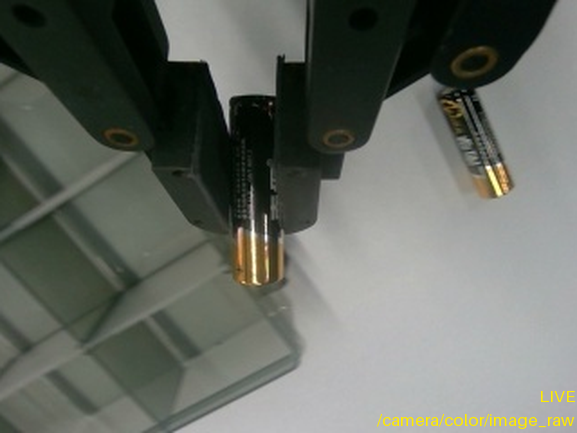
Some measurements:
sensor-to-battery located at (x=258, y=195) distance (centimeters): 9.5
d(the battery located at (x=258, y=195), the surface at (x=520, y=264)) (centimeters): 15.0
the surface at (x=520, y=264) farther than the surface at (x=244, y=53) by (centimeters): 3.4
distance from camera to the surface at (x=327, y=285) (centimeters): 18.4
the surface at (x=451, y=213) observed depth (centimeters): 17.4
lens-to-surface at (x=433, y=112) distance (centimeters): 16.0
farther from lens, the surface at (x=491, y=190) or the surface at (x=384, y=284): surface at (x=384, y=284)
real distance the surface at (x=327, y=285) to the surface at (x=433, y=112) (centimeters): 8.9
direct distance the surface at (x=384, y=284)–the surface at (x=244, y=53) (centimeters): 11.9
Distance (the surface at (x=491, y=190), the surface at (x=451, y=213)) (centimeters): 2.1
